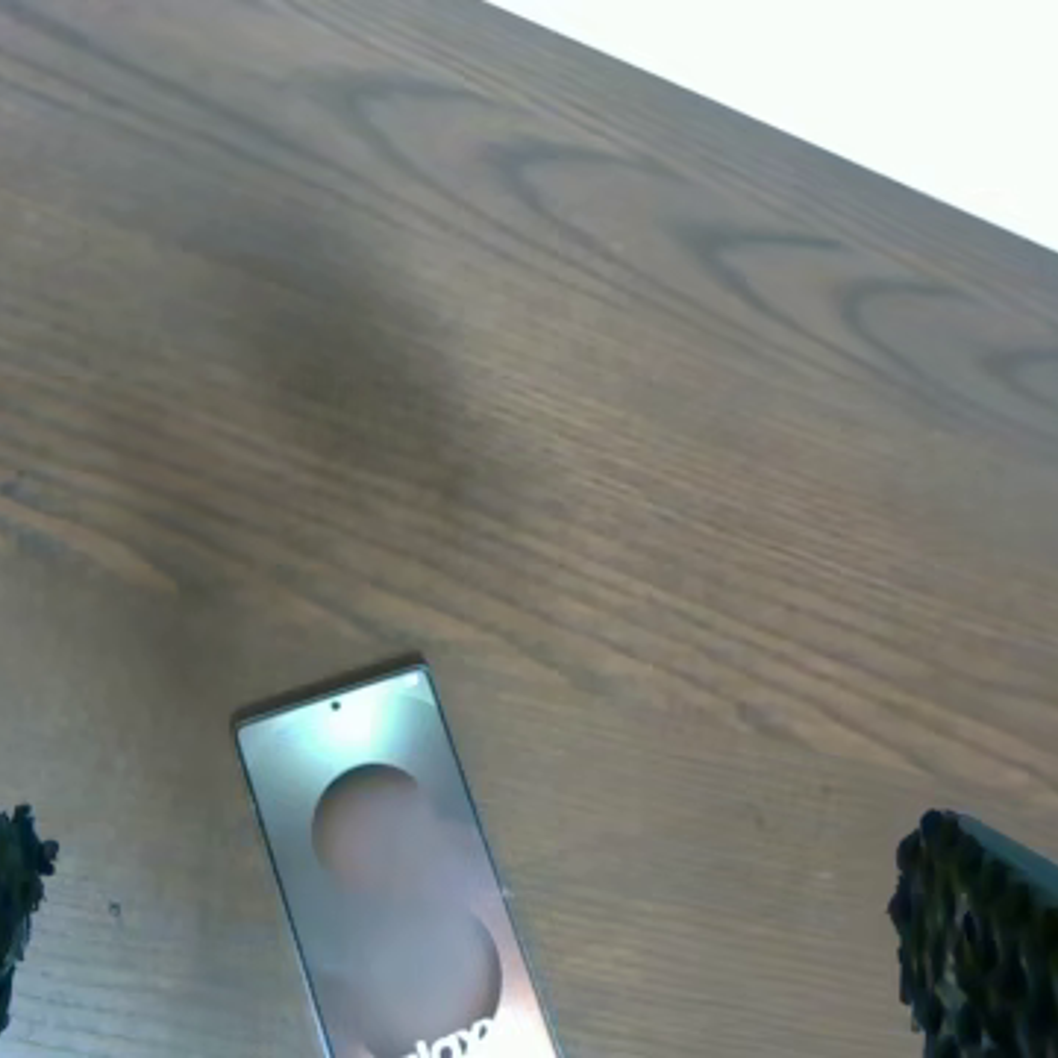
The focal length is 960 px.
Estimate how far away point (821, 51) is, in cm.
50.0
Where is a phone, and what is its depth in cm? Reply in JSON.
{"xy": [415, 968], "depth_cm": 33.7}
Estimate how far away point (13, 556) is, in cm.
33.8
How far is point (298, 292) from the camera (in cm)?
41.0
